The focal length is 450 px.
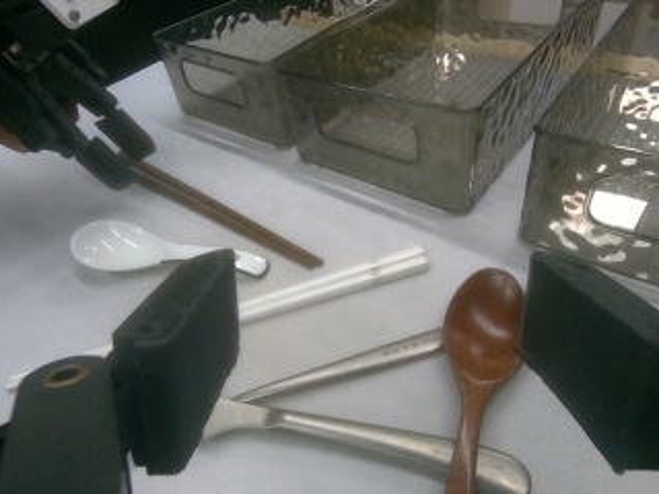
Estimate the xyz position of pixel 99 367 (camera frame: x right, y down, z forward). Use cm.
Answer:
(-3.4, 1.8, 6.6)

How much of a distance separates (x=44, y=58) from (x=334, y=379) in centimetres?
27.8

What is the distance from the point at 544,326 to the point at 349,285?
0.578 feet

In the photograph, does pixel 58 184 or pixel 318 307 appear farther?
pixel 58 184

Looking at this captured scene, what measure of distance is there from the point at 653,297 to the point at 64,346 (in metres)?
0.33

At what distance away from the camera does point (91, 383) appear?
0.06 metres

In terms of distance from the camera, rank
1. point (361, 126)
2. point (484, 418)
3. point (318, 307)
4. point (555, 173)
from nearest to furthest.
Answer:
point (484, 418) < point (555, 173) < point (318, 307) < point (361, 126)

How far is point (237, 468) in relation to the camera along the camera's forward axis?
20.0 cm

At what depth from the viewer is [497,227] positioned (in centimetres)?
28.3

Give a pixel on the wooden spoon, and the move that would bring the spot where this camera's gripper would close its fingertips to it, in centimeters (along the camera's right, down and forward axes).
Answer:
[478, 340], offset (6.0, 3.8, 9.9)

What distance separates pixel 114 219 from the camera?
34.8 centimetres

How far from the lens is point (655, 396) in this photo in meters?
0.07

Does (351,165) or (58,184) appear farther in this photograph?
(58,184)

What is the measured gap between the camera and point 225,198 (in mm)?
346

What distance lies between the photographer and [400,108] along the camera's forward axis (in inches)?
10.45

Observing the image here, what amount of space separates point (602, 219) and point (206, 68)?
12.56 inches

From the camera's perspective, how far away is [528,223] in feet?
0.85

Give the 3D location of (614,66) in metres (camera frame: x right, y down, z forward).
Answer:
(0.231, -0.146, 0.355)
